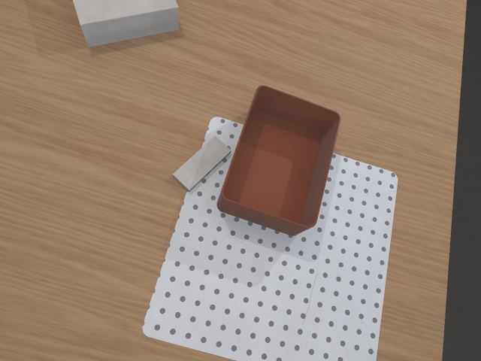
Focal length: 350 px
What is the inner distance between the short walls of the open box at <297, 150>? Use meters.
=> Approximately 0.168m.
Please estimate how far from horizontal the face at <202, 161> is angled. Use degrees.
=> Approximately 0 deg.
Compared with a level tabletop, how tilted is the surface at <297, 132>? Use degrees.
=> Approximately 0 deg.
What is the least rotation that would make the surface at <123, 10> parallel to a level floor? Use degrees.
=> Approximately 0 deg.
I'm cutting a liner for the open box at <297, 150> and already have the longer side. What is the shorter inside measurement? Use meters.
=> Approximately 0.120m.
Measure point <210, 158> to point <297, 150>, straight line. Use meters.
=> Approximately 0.136m.
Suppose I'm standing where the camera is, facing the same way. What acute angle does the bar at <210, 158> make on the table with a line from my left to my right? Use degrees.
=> Approximately 47 deg.
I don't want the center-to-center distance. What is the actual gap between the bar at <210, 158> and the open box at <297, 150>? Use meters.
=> Approximately 0.005m.
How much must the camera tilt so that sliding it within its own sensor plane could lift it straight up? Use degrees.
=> Approximately 71 deg.
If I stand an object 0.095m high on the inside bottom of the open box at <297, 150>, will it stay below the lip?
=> No.
